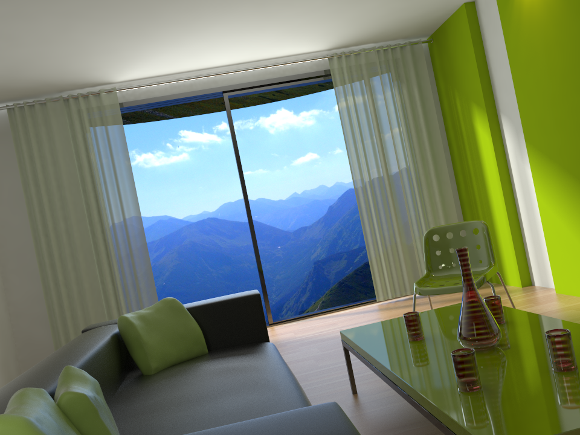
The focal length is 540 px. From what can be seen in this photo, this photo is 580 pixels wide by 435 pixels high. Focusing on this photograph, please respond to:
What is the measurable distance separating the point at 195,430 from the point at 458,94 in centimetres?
449

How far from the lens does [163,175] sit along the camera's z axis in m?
11.3

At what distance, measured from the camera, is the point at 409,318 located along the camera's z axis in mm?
2395

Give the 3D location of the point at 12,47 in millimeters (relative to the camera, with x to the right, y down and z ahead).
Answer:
(-2021, -1238, 3931)

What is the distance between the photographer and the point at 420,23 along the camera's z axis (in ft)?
17.1

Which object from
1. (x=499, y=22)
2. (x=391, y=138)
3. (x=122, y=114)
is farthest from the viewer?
(x=122, y=114)

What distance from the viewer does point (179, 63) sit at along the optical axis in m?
4.97

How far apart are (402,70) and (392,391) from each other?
372 cm

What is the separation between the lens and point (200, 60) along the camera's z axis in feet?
16.4

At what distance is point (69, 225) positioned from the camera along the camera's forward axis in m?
5.09

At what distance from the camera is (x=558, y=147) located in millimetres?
3951

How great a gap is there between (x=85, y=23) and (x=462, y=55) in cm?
333

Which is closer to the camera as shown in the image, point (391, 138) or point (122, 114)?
point (391, 138)

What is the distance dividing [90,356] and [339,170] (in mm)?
9740

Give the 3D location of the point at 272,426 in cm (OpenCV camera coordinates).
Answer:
(-3, 36, 93)

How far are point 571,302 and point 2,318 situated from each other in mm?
4828

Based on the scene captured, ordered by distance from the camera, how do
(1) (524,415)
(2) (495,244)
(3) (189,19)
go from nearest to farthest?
(1) (524,415)
(3) (189,19)
(2) (495,244)

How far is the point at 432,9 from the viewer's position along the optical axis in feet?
16.0

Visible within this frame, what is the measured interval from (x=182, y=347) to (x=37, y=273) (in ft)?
9.83

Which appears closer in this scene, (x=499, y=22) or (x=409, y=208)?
(x=499, y=22)

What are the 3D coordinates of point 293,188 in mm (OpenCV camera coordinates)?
(73, -626, 11710)

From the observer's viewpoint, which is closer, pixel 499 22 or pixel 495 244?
pixel 499 22

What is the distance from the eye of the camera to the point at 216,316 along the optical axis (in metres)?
3.05
